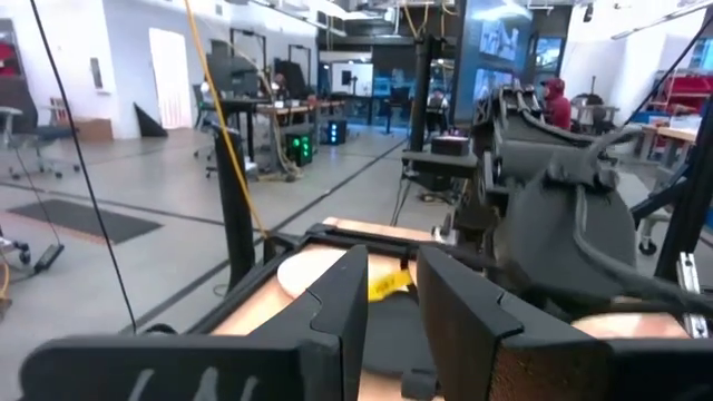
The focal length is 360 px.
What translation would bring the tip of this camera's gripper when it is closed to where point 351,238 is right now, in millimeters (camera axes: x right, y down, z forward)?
(-29, 63, 757)

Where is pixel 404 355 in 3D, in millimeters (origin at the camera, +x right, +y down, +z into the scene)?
(64, 213, 506)

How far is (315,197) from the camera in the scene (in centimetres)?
401.8

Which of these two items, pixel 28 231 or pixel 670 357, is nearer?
pixel 670 357

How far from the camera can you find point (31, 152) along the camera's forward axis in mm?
4664

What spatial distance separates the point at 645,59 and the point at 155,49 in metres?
7.649

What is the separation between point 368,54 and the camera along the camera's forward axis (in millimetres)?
6030

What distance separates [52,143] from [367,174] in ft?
14.424

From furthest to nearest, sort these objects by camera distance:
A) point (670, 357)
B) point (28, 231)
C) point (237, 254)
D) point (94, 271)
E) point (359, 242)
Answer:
point (28, 231) → point (94, 271) → point (237, 254) → point (359, 242) → point (670, 357)

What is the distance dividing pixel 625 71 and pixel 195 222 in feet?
20.562

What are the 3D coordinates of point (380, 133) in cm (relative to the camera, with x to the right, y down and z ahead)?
(37.4, -127.6, 647.5)

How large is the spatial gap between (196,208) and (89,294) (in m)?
1.470

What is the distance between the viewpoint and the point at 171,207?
11.577 feet

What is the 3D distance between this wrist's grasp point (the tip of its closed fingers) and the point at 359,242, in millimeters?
739

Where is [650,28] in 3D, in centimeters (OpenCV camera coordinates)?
(417.3, -253.0, 513.6)

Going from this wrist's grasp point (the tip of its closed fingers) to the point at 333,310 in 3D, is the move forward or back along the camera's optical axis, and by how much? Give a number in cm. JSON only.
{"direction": "back", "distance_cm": 4.4}

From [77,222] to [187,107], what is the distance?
3.853 meters

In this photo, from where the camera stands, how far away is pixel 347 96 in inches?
243.34

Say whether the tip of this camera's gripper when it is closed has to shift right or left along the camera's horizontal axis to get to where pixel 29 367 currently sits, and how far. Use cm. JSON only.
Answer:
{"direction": "left", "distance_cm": 4.2}

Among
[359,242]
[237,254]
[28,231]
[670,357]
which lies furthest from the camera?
[28,231]

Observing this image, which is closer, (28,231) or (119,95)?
(28,231)

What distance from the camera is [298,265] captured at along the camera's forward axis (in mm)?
721

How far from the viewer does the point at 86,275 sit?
2.339 metres

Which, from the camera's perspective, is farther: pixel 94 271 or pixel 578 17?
pixel 578 17

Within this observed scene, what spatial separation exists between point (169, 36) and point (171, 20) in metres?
0.268

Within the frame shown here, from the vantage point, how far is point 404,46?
5.900m

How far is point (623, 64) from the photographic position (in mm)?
5372
